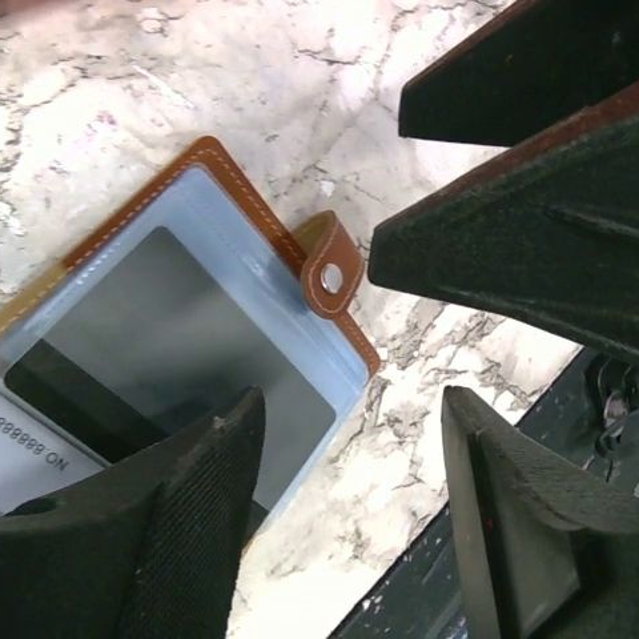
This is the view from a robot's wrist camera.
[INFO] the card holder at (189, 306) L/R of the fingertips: left
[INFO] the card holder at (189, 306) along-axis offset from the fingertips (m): 0.026
